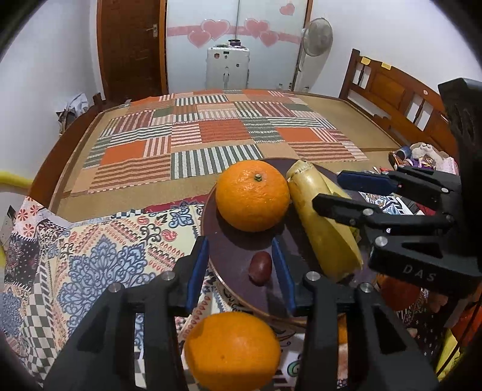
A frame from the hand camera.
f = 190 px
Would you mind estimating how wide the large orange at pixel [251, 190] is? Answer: 0.063 meters
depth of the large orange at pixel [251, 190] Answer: 0.145 meters
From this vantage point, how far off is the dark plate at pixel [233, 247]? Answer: 0.160 meters
